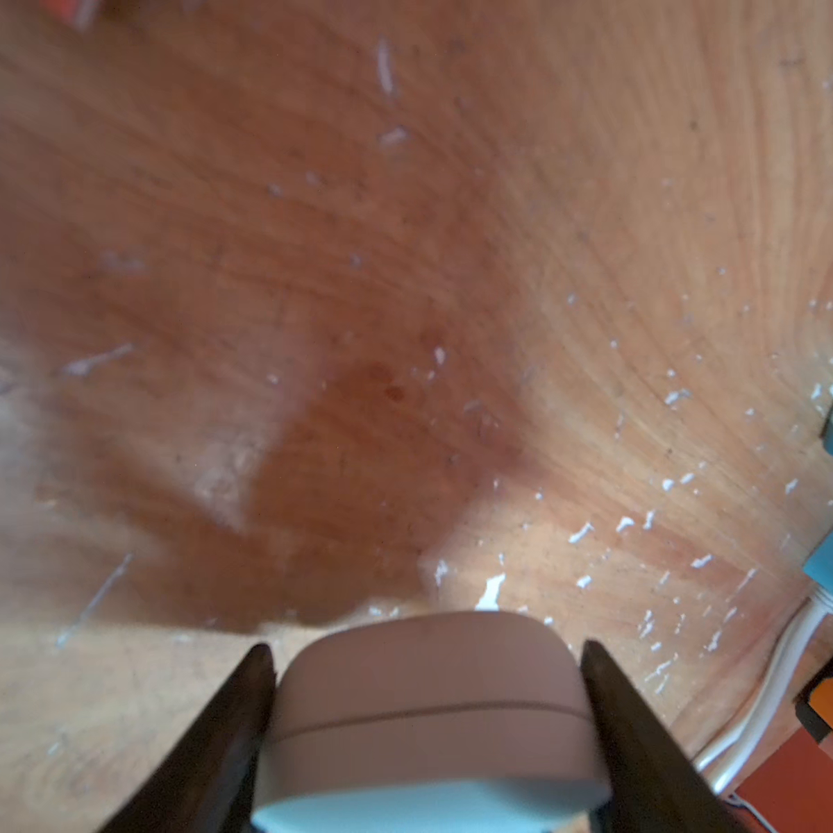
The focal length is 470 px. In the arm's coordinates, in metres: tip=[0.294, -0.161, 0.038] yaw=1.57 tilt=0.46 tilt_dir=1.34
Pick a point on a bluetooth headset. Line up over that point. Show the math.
Bluetooth headset: at (428, 692)
Where the gripper would land: (387, 585)
Error right in the image ≈ -0.006 m, ignoring height (the point only appears right of the landing spot because of the viewpoint)
Error up in the image ≈ 0.022 m, ignoring height (the point only appears below the landing spot because of the viewpoint)
Image right, in the arm's axes = (cos(yaw), sin(yaw)) = (cos(1.57), sin(1.57)) = (0.001, 1.000)
Image up, in the arm's axes = (-sin(yaw), cos(yaw)) = (-1.000, 0.001)
Move = error right × image right + error up × image up = -0.006 × (0.001, 1.000) + 0.022 × (-1.000, 0.001) = (-0.022, -0.006) m
Goal = tip + move = (0.294, -0.161) + (-0.022, -0.006) = (0.272, -0.167) m
Distance to move = √((-0.022)² + (-0.006)²) = 0.023 m
Lined up already (within 0.02 m)? 0.023 ≥ 0.02, so no
